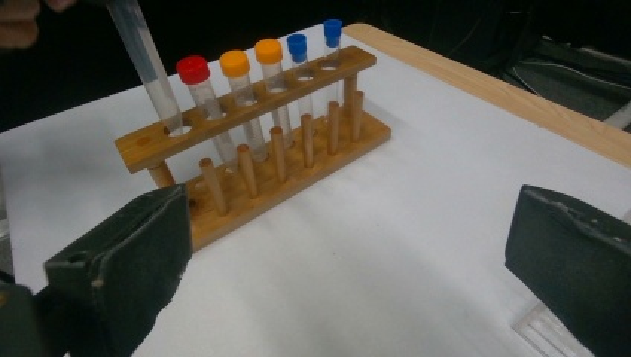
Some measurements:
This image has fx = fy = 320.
Looking at the orange cap seen at (232, 60), how wide is it? (in cm) Reply in plain English. About 1.9 centimeters, judging by the image.
Before I do anything, I need to know how wide the red cap seen at (191, 67) is. (in cm) Reply in plain English. Close to 2.0 centimeters.
Could you estimate how far the red cap seen at (191, 67) is from the camera? (in cm) Reply in plain English. 21.7 centimeters.
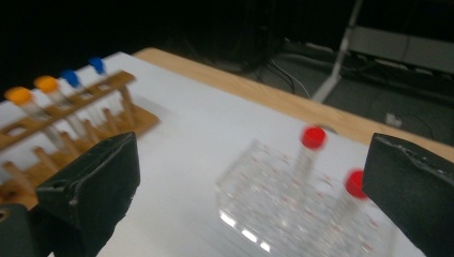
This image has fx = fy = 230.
Could you estimate how far the orange cap seen at (17, 93) is from the camera? (in cm) Reply in plain English. 25.9 centimeters.
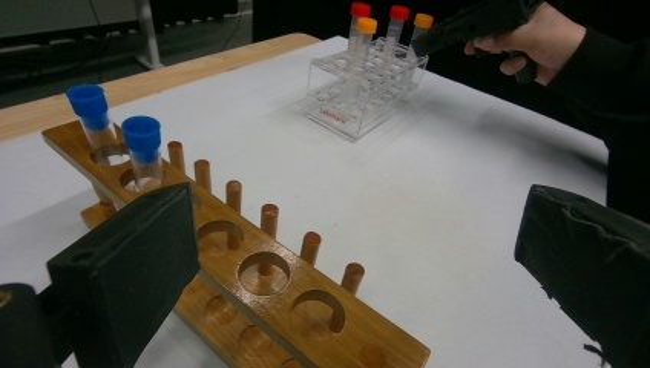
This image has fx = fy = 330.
Could you estimate how far the wooden tube rack is from the camera? (in cm) Reply in plain English. 13.4 centimeters.
